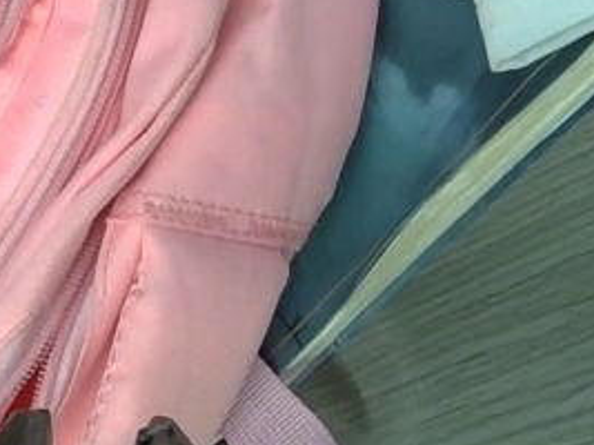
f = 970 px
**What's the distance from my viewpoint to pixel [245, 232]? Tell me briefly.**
Approximately 23.0 cm.

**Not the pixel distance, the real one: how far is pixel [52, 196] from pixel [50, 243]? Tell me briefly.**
Roughly 1.1 cm.

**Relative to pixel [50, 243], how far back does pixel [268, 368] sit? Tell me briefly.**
I'd say 3.7 cm.

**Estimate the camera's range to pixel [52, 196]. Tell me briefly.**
I'd say 22.0 cm.

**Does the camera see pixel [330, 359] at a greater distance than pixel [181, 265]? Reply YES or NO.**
YES

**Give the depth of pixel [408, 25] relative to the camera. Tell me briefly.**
The depth is 25.0 cm.

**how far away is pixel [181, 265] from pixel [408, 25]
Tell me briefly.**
About 8.3 cm.

